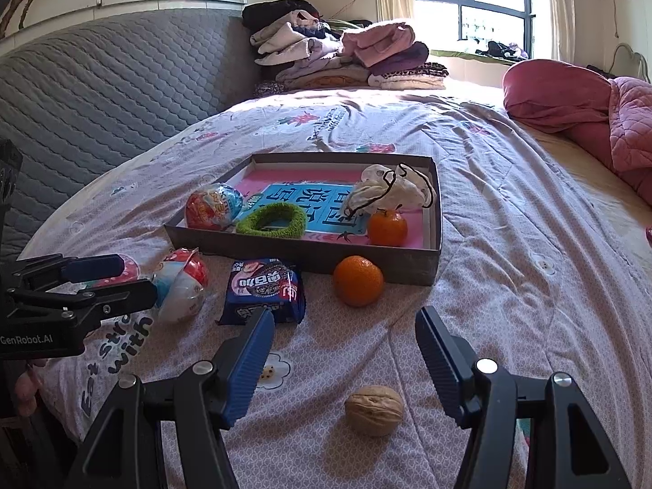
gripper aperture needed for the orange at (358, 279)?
40 mm
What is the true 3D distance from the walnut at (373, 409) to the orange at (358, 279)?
98 mm
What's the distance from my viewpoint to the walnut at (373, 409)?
131 mm
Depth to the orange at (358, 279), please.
205 mm
